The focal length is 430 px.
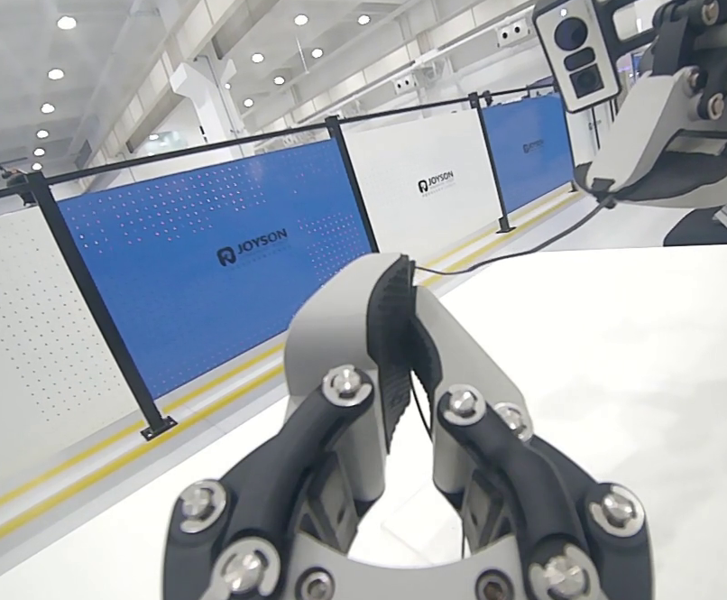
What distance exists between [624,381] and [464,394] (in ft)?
1.081

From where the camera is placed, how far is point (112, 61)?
561.2 centimetres

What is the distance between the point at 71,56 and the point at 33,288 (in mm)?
5176

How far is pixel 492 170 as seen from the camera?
3.420 metres

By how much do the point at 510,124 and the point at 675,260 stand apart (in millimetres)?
3416

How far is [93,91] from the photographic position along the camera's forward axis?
19.649ft

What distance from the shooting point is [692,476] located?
0.239 metres

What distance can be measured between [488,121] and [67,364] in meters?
3.191

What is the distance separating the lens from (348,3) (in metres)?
5.560

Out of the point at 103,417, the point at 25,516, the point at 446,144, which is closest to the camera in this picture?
the point at 25,516

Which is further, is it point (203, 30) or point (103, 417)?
point (203, 30)

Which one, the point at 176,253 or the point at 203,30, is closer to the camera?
the point at 176,253

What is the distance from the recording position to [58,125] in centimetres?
621.5

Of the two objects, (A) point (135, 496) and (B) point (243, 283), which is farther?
(B) point (243, 283)

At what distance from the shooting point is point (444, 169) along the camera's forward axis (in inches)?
122.15

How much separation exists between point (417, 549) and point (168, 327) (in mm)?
1979

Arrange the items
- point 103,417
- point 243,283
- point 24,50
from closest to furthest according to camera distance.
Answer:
point 103,417 → point 243,283 → point 24,50

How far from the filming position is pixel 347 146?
258.1 centimetres

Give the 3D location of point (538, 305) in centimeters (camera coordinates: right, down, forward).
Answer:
(22.5, 0.7, 54.0)

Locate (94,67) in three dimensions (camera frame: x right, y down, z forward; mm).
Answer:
(-3485, -2999, 5599)

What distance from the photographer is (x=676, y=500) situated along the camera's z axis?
0.753 feet

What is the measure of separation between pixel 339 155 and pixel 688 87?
245.5 centimetres

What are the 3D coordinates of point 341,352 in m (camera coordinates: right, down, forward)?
(-0.005, 0.012, 0.102)
